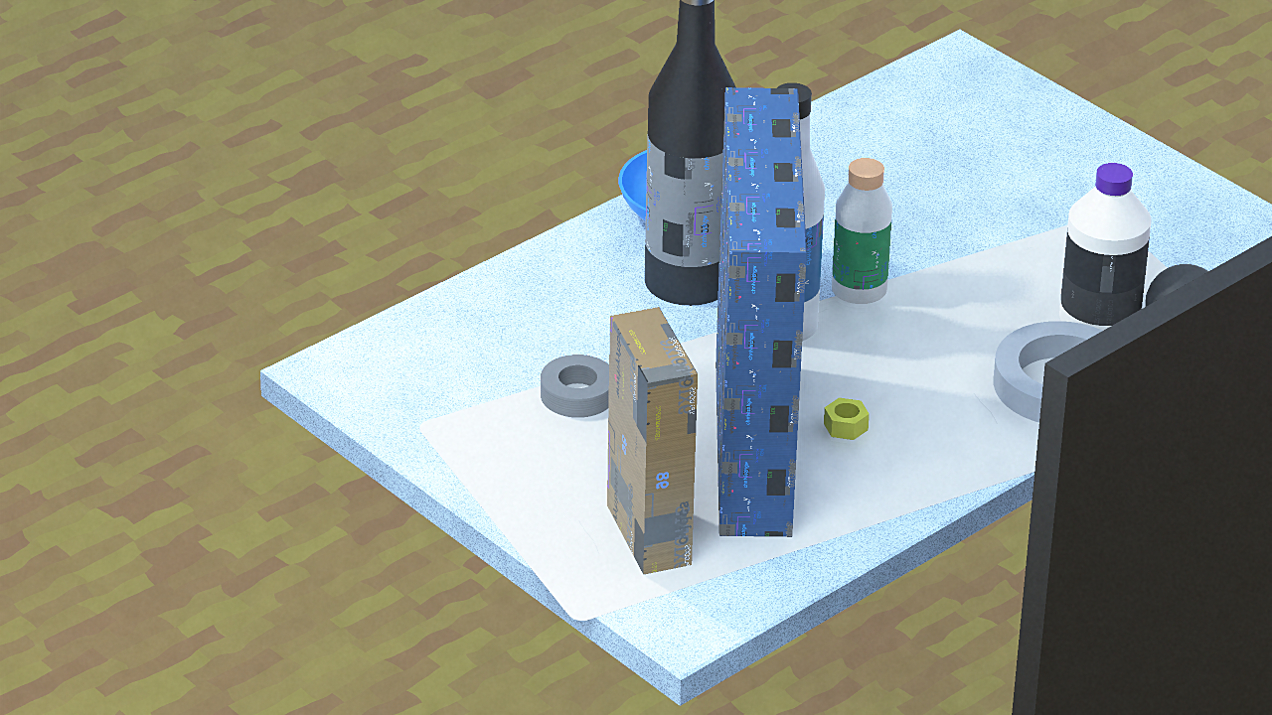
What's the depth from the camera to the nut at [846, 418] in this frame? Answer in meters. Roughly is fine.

Somewhere near 3.3 metres.

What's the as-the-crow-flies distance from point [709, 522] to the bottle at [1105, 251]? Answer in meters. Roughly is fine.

Estimated: 0.4 metres.

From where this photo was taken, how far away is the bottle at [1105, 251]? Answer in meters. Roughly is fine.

It's roughly 3.4 metres from the lens.

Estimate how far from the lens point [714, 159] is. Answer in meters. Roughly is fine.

I'd say 3.4 metres.

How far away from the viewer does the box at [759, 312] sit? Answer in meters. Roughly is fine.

I'd estimate 3.1 metres.

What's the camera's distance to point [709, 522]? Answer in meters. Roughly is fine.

I'd estimate 3.2 metres.

